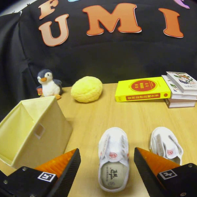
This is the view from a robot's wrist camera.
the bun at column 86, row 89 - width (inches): 6.4
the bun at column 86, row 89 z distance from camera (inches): 20.1
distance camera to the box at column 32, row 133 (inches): 7.7
